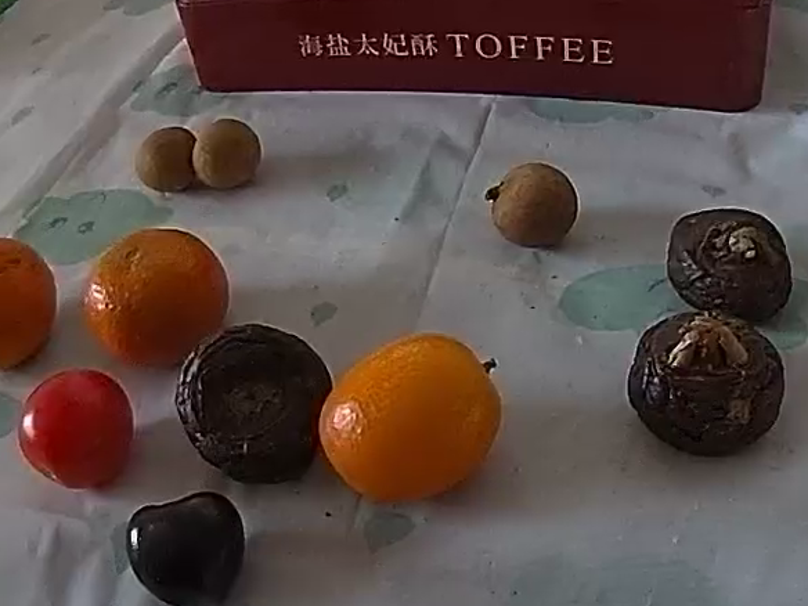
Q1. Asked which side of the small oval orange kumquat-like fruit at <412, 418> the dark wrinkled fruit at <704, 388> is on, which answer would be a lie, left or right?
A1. left

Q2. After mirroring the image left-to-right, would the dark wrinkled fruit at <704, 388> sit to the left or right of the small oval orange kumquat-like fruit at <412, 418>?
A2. left

